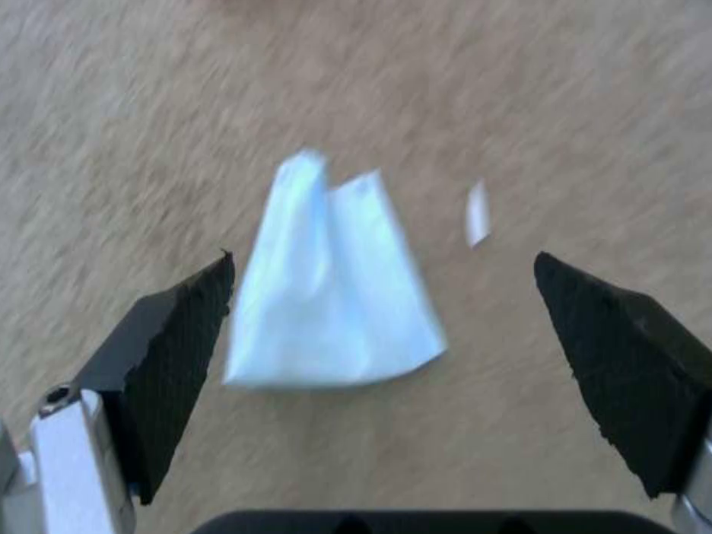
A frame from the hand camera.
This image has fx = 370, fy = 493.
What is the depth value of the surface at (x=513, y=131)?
7.9 inches
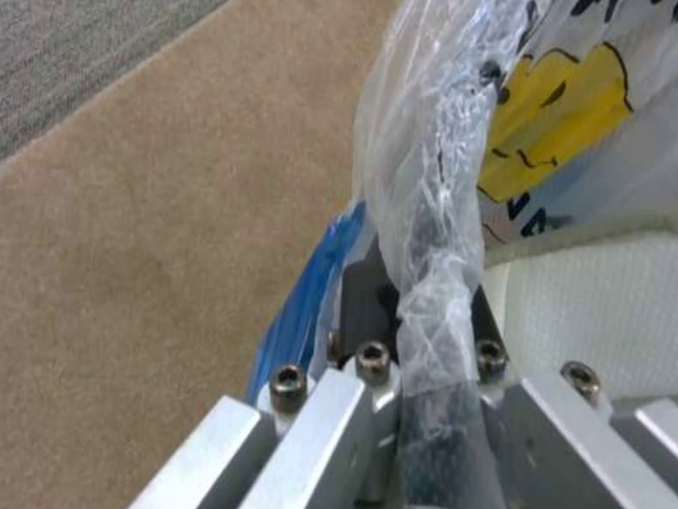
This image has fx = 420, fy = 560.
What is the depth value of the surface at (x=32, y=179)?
17.9 inches
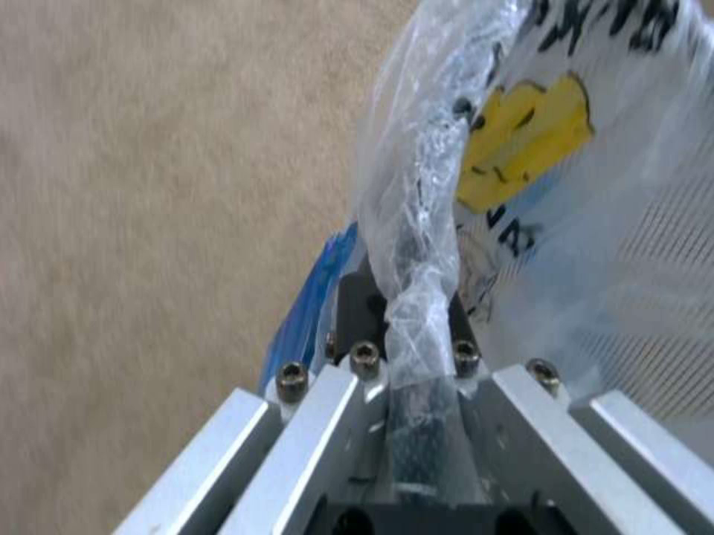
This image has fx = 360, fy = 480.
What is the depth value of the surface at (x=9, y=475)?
12.2 inches
